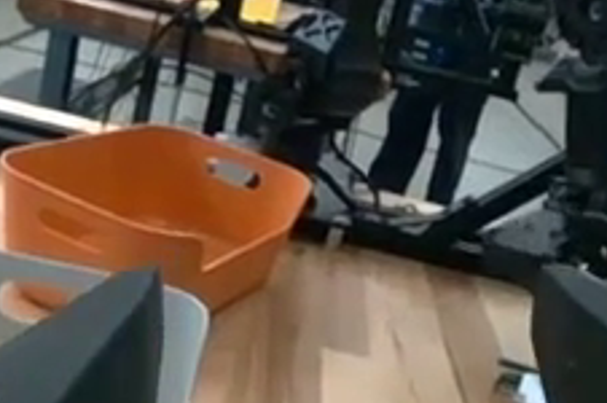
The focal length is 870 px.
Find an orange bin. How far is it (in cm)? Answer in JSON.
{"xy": [159, 197], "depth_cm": 68.3}
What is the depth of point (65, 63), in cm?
184.6
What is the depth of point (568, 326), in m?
0.096
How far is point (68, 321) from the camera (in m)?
0.087
